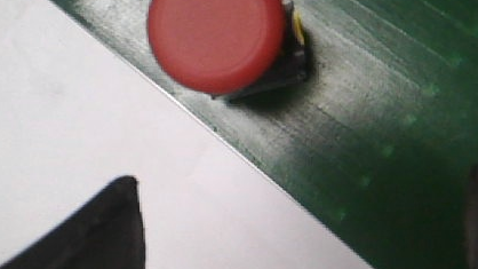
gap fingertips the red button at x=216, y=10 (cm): 5.7
